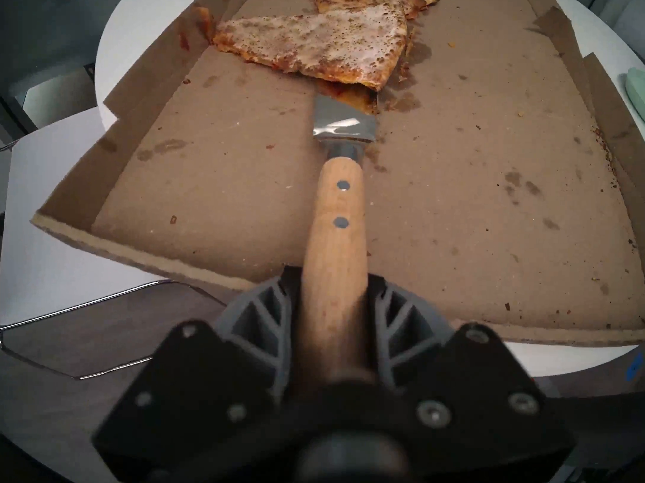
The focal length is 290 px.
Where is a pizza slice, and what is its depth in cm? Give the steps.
Position in the image: (340, 46)
Edge pixels: (250, 61), (405, 44)
Size in pixels = sqrt((405 - 250)^2 + (61 - 44)^2) = 156 px
Physical size ≈ 13.8 cm
Distance from the camera = focal length * physical size / size in pixels = 290 * 13.8 / 156 = 25.7 cm
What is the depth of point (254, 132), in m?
0.21
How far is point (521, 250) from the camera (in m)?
0.18
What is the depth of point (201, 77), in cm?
23.8
